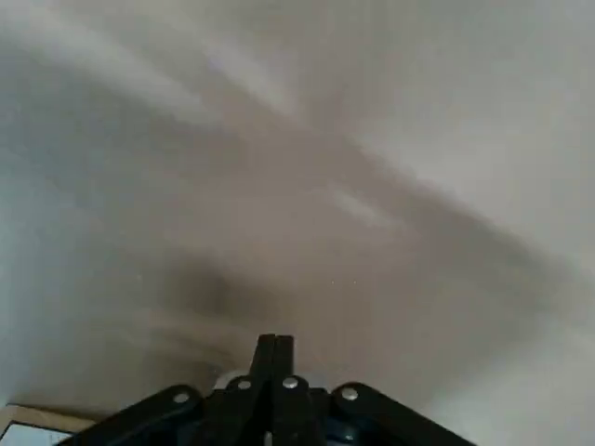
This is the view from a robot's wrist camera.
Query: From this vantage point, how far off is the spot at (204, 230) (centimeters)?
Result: 17.5
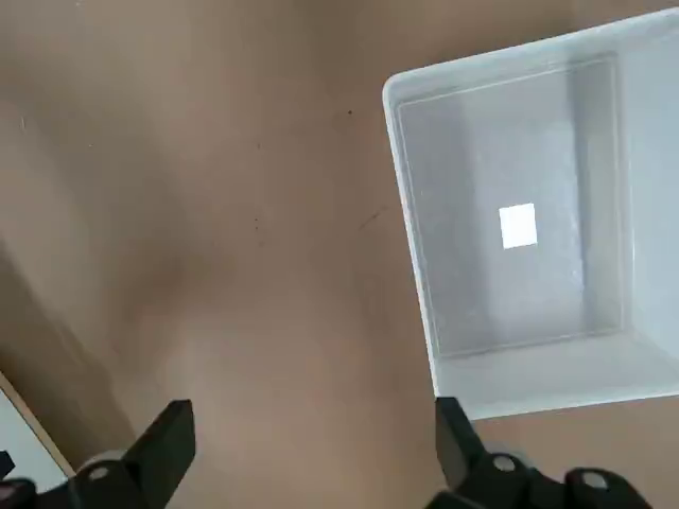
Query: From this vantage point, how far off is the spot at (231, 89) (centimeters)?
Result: 42.7
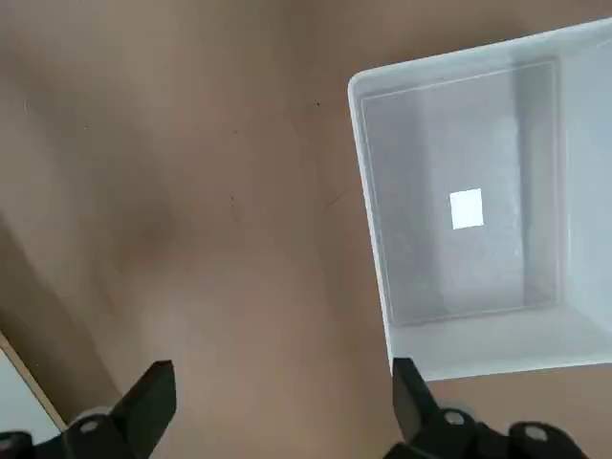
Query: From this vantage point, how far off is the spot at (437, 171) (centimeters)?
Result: 43.3
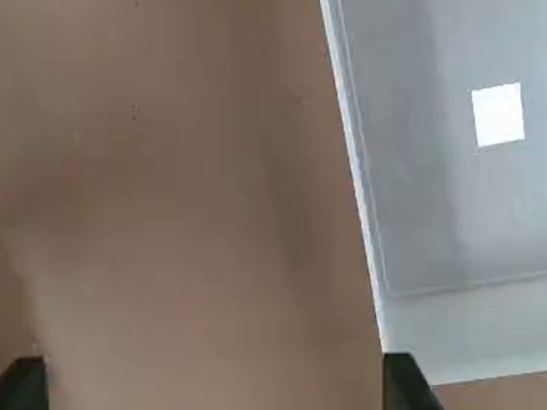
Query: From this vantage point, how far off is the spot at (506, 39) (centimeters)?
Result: 42.1
